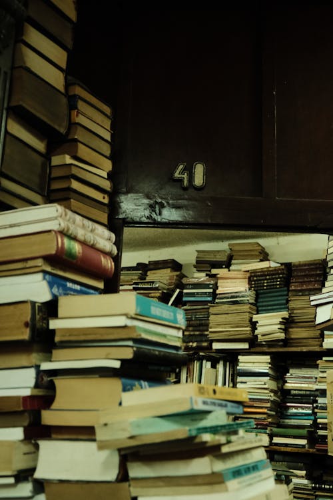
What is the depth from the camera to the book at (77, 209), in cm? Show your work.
Edge pixels: (52, 201), (107, 224)
Physical size parallel to the image plane ≈ 27.4 cm
Apparent size = √((107 - 52)² + (224 - 201)²) = 60 px
Focal length ≈ 630 px
Distance from the camera = focal length × physical size / apparent size = 630 × 27.4 / 60 = 287.7 cm
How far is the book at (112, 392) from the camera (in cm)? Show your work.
Edge pixels: (54, 385), (169, 385)
Physical size parallel to the image plane ≈ 35.0 cm
Apparent size = 169 - 54 = 115 px
Distance from the camera = focal length × physical size / apparent size = 630 × 35.0 / 115 = 191.7 cm
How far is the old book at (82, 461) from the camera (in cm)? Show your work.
Edge pixels: (37, 460), (119, 462)
Physical size parallel to the image plane ≈ 24.1 cm
Apparent size = √((119 - 37)² + (462 - 460)²) = 82 px
Distance from the camera = focal length × physical size / apparent size = 630 × 24.1 / 82 = 185.2 cm
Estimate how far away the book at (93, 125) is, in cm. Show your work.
Edge pixels: (70, 114), (110, 140)
Physical size parallel to the image plane ≈ 22.3 cm
Apparent size = √((110 - 70)² + (140 - 114)²) = 48 px
Distance from the camera = focal length × physical size / apparent size = 630 × 22.3 / 48 = 292.7 cm
